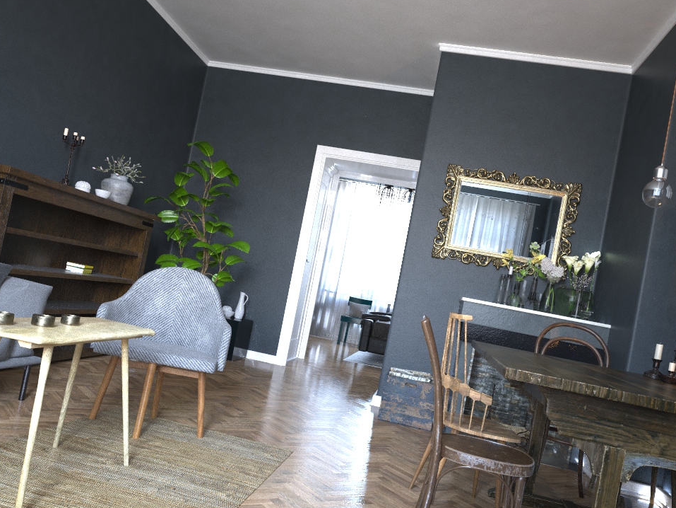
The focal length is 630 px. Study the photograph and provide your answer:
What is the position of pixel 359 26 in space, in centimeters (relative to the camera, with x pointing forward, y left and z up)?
(517, -17, 186)

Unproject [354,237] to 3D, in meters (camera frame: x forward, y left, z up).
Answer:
(10.91, -0.28, 0.29)

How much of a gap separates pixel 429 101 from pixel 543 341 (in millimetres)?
2976

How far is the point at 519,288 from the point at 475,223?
2.11 feet

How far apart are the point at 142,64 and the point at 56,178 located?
4.76 ft

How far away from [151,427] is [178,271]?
0.81 metres

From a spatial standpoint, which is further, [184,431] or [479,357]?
[479,357]

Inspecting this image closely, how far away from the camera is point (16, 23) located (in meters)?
3.88

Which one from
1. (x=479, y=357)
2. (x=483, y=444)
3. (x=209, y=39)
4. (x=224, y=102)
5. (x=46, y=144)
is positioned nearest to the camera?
(x=483, y=444)

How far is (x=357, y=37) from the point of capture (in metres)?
5.39

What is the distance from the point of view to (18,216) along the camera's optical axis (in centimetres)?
413

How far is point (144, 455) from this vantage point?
262 centimetres

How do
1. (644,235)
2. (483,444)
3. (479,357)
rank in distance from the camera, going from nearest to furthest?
(483,444) → (644,235) → (479,357)

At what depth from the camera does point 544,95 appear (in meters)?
5.06

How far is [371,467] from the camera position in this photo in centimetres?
316

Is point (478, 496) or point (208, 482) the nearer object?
point (208, 482)

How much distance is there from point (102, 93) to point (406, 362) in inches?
126

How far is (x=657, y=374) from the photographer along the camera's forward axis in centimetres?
284

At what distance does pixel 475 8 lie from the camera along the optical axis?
4507mm

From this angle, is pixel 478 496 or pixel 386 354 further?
pixel 386 354

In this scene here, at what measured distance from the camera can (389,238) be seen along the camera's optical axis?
1083cm

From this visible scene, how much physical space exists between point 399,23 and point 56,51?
8.33 ft

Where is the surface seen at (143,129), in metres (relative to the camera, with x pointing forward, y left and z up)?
(5.63, 1.75, 1.12)
